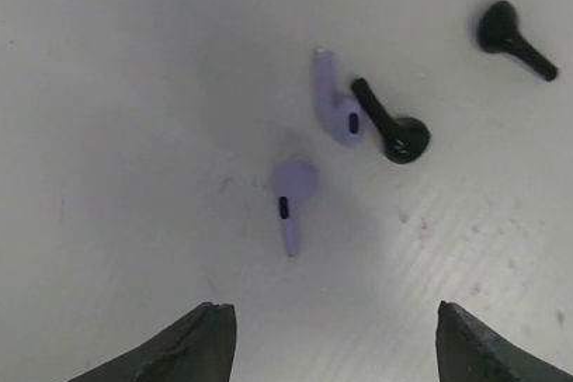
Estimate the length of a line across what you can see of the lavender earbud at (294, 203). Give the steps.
Real size: about 3.3 cm
Edge pixels: (294, 160), (294, 256)
Size in pixels = 256 - 160 = 96 px
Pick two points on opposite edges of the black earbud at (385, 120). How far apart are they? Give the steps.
Real size: about 3.2 cm
Edge pixels: (352, 87), (420, 155)
Size in pixels = sqrt((420 - 352)^2 + (155 - 87)^2) = 96 px
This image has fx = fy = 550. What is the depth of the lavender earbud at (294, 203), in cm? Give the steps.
Distance from the camera = focal length * real size / size in pixels = 550 * 3.3 / 96 = 18.9 cm
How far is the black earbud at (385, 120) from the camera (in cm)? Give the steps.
Distance from the camera = focal length * real size / size in pixels = 550 * 3.2 / 96 = 18.3 cm
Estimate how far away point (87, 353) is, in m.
0.20
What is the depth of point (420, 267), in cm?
19.8
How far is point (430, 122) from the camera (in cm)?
18.8
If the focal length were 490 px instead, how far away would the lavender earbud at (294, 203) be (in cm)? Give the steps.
Distance from the camera = focal length * real size / size in pixels = 490 * 3.3 / 96 = 16.8 cm
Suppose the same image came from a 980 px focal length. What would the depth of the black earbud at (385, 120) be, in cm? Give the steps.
Distance from the camera = focal length * real size / size in pixels = 980 * 3.2 / 96 = 32.7 cm
